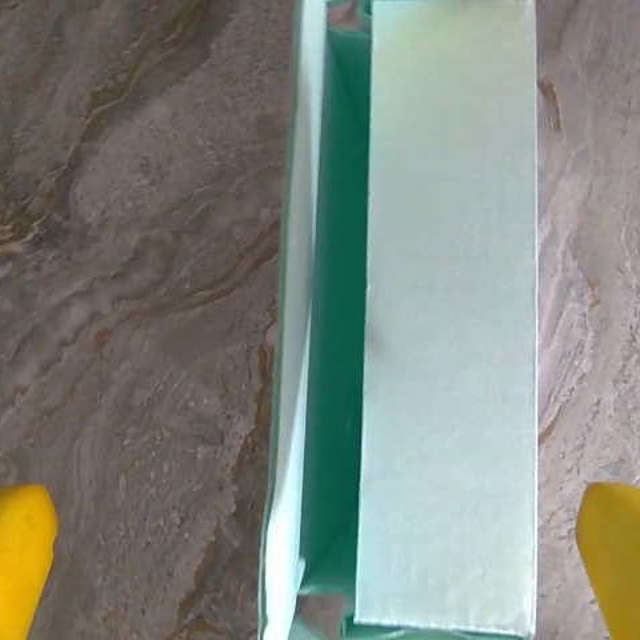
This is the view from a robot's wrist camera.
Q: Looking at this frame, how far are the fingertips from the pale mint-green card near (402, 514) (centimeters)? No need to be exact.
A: 3
